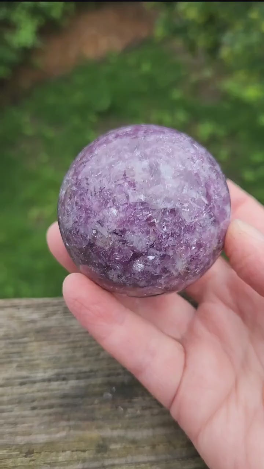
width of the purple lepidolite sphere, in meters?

0.063

